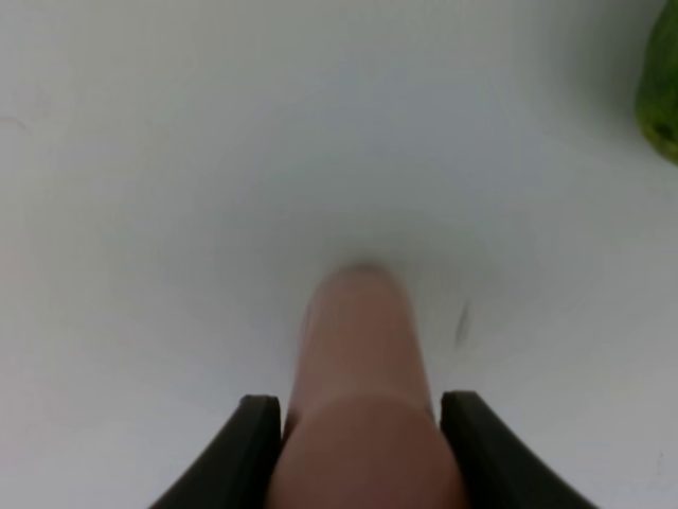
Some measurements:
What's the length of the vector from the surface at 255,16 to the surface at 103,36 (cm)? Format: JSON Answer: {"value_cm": 3.6}
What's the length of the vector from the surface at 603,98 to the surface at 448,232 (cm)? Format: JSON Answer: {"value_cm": 5.0}
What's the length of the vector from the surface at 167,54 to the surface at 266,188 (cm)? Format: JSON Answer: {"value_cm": 3.9}
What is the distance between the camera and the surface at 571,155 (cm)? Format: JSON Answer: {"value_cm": 16.2}
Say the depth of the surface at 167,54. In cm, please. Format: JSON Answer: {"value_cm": 15.4}
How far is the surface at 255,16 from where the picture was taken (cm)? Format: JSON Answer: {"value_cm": 15.3}
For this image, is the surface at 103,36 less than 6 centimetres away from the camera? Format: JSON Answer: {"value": false}
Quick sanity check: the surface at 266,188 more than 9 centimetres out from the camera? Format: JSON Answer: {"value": true}
